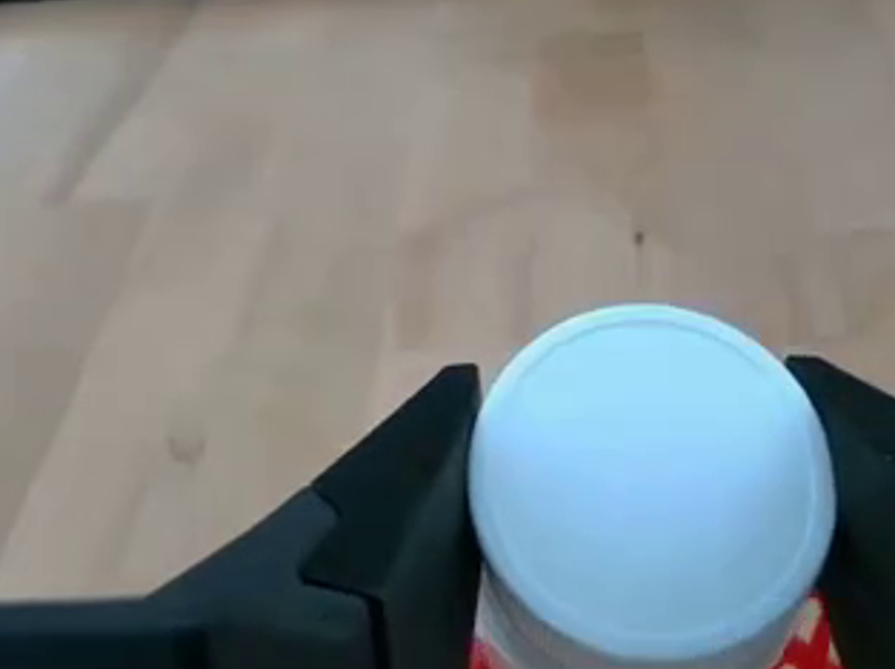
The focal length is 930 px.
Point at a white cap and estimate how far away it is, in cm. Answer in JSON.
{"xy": [650, 458], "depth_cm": 8.7}
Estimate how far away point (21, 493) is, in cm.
25.4
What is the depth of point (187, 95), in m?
0.380
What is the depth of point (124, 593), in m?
0.232
